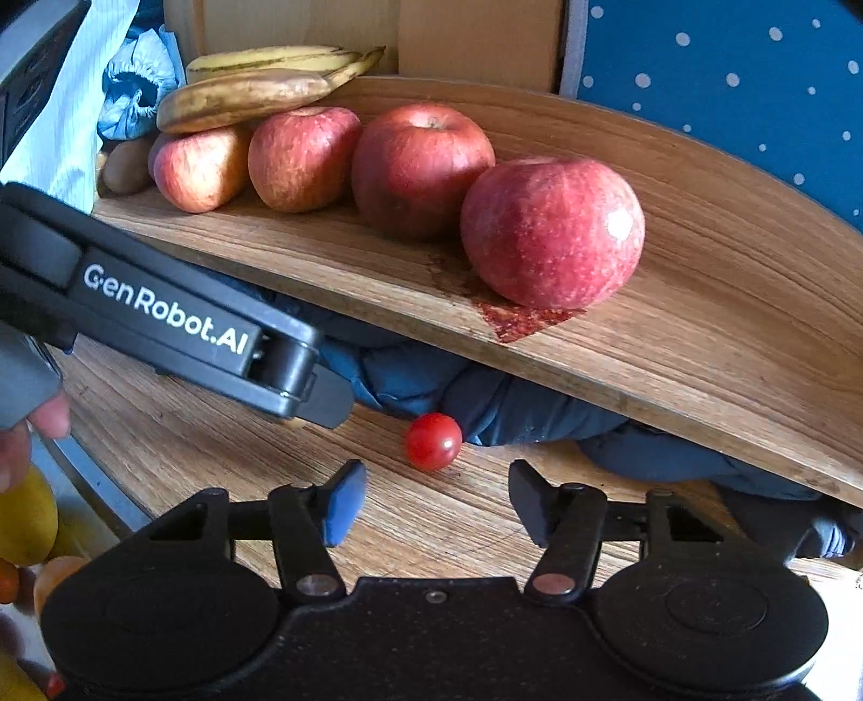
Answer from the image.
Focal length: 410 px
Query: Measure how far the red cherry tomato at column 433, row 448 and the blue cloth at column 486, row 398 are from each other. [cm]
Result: Roughly 3.2 centimetres.
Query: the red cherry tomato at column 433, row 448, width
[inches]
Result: 1.0 inches
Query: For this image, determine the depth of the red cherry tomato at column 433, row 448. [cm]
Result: It's 17.2 centimetres away.
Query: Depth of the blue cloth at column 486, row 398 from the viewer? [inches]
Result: Roughly 6.9 inches.
